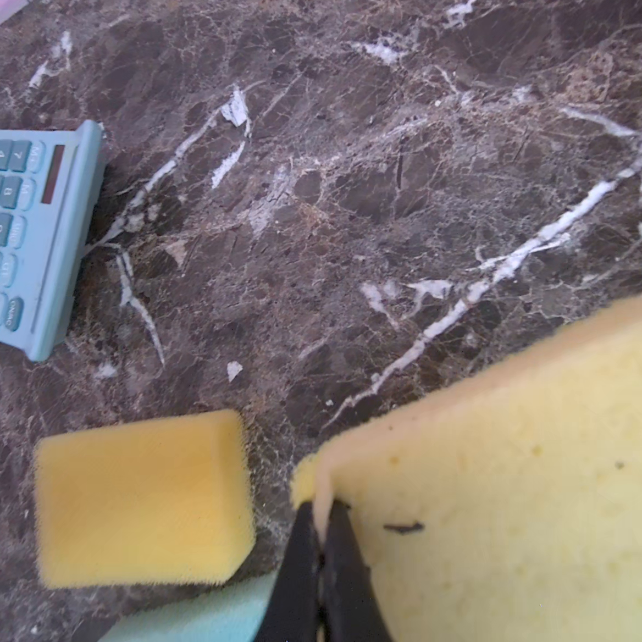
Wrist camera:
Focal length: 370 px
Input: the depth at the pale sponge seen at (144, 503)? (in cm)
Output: 17.8 centimeters
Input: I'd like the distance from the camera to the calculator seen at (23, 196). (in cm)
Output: 21.6 centimeters
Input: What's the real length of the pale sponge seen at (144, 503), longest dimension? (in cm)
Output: 11.0 centimeters
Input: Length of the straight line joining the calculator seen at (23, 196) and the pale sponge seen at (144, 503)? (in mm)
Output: 178 millimeters
